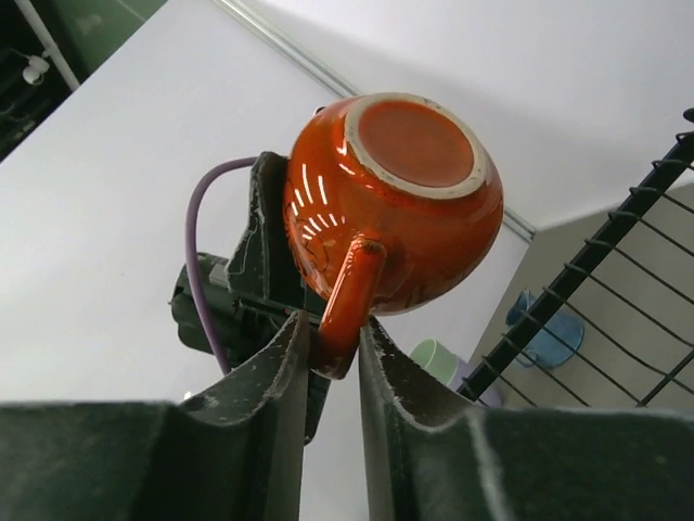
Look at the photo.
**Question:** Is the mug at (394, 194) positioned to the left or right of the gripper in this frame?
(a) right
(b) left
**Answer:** (a)

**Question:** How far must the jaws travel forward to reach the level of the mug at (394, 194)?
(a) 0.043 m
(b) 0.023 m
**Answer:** (b)

